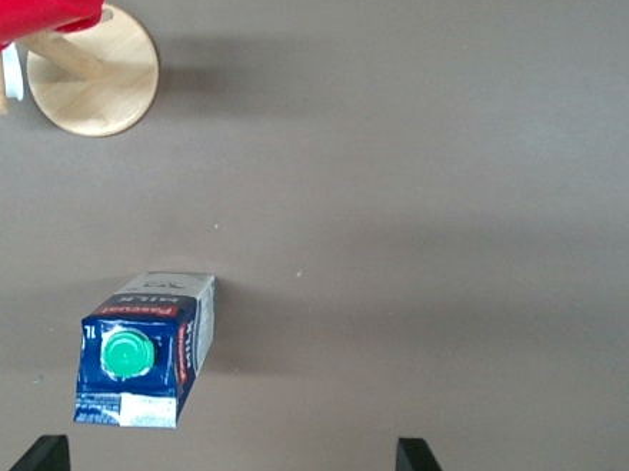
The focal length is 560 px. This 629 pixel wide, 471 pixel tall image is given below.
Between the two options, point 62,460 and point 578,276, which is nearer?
point 62,460

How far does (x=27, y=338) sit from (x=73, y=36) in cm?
30.9

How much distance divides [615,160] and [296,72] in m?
0.330

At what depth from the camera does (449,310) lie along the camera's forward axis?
584mm

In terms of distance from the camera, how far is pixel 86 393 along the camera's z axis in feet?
1.192

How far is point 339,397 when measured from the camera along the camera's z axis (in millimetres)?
586

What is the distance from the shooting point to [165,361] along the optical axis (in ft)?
1.219

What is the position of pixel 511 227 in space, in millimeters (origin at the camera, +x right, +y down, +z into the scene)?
(198, -7, 579)

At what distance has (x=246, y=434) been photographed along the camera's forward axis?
0.583 meters

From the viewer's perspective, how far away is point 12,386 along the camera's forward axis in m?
0.558

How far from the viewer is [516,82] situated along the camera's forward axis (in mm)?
564

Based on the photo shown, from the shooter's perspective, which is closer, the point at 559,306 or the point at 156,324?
the point at 156,324

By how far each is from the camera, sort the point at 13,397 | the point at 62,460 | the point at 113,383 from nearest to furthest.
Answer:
1. the point at 62,460
2. the point at 113,383
3. the point at 13,397

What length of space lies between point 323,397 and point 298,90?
31.7 centimetres

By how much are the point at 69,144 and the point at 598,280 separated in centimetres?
55.6

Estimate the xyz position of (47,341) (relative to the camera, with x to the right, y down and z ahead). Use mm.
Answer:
(-281, 112, 556)

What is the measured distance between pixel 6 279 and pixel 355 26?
0.433m

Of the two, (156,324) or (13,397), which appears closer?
(156,324)

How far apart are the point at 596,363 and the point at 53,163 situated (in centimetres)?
59.9

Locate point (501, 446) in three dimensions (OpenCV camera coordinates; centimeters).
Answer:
(20.1, 22.9, 60.6)

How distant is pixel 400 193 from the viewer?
22.32 inches

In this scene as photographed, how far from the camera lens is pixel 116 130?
0.528 m

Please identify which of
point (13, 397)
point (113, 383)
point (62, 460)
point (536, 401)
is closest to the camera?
point (62, 460)
